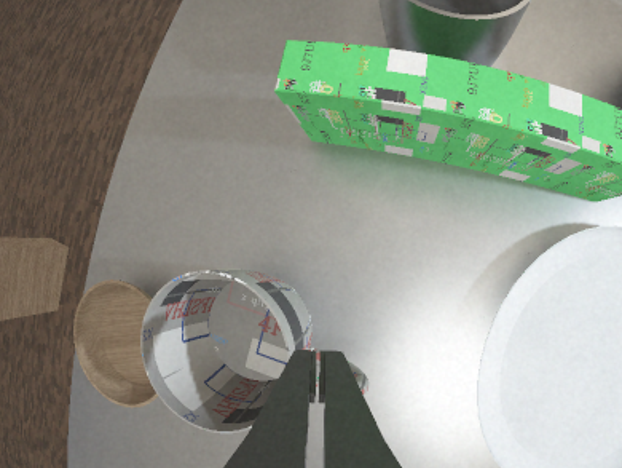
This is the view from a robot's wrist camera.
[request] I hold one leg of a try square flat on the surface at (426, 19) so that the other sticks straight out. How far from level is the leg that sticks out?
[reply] 0 degrees
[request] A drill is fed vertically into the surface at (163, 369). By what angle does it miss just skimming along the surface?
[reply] 1 degree
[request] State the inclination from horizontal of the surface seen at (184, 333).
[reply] 86 degrees
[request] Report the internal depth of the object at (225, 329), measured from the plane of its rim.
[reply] 71 mm
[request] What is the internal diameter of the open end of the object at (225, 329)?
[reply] 82 mm
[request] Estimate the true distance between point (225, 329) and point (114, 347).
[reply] 105 mm
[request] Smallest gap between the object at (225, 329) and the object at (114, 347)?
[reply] 16 mm
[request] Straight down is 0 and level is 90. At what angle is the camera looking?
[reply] 12 degrees
